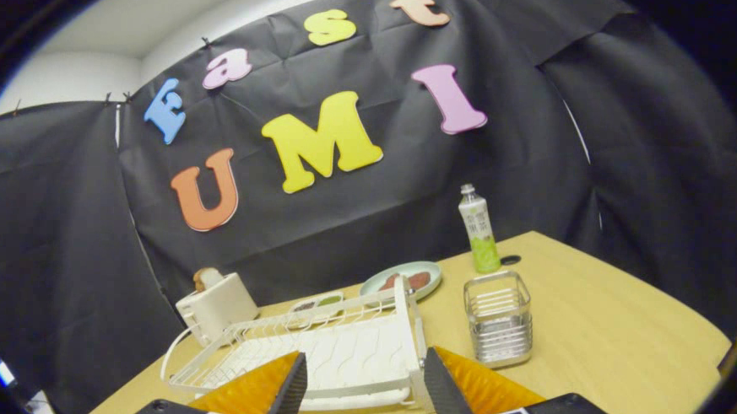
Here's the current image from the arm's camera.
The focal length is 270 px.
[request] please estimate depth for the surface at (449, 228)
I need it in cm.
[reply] The camera is 83.3 cm from the surface at (449, 228).
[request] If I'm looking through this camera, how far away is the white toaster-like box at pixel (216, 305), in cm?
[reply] I'd say 55.5 cm.
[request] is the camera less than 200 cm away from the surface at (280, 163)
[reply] yes
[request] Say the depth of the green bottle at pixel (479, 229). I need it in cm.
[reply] 52.4 cm from the camera.
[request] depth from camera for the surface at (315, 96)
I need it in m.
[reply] I'd estimate 0.852 m.
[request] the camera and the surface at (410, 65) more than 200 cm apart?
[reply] no
